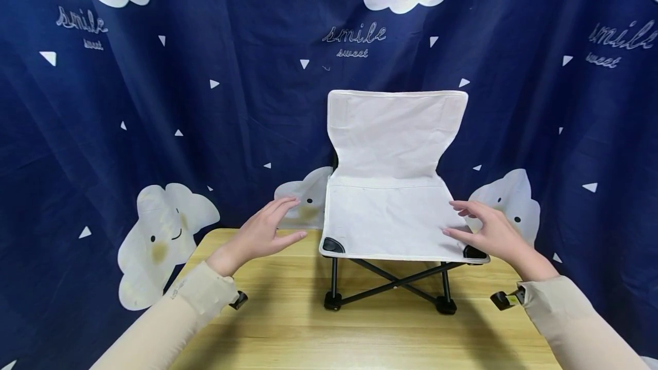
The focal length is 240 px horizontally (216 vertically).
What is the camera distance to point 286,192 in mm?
780

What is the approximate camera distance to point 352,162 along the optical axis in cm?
67.2

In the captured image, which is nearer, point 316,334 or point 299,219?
point 316,334

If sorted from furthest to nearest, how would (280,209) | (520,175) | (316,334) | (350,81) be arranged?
1. (520,175)
2. (350,81)
3. (316,334)
4. (280,209)

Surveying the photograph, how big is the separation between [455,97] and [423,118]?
0.083 meters

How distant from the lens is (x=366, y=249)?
483 millimetres

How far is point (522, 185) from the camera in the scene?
2.329ft

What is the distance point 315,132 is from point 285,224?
14.68 inches

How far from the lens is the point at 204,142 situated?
70.6 cm

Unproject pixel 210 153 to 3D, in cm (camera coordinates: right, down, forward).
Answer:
(-36.3, -10.3, 72.5)

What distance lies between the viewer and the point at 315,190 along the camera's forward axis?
793mm

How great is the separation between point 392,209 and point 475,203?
0.198 m

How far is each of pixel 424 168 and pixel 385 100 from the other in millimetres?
232

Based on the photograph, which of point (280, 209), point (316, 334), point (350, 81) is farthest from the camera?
point (350, 81)

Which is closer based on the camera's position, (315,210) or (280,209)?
(280,209)

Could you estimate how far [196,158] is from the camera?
28.91 inches

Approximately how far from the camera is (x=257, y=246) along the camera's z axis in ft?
1.413

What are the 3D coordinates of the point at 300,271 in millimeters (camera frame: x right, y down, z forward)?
(-91, 283, 704)

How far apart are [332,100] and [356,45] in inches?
6.11

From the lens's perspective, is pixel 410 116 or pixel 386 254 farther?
pixel 410 116

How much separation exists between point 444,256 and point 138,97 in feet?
2.681

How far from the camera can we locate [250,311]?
59.9cm

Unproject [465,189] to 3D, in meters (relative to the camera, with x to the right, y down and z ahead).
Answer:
(0.425, 0.017, 0.763)
